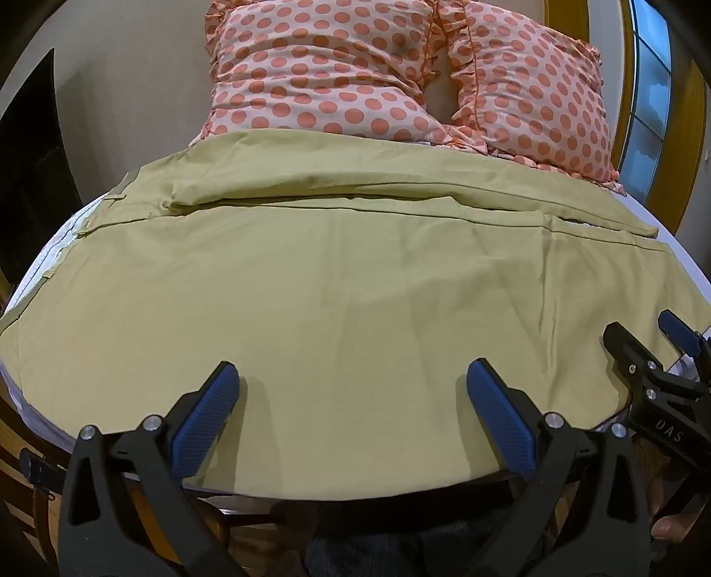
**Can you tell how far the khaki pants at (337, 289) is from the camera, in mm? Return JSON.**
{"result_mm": 152}

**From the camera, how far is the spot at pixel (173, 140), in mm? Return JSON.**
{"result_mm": 506}

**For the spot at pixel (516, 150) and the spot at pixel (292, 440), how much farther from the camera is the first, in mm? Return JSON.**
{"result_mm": 284}

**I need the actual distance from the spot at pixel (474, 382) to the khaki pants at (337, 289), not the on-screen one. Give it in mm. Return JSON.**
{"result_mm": 88}

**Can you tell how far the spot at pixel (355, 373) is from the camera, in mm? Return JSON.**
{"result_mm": 115}

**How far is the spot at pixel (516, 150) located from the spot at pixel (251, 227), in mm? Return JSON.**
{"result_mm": 456}

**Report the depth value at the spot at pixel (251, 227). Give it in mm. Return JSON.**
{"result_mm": 203}

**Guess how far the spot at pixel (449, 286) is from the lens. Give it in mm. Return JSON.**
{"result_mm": 151}

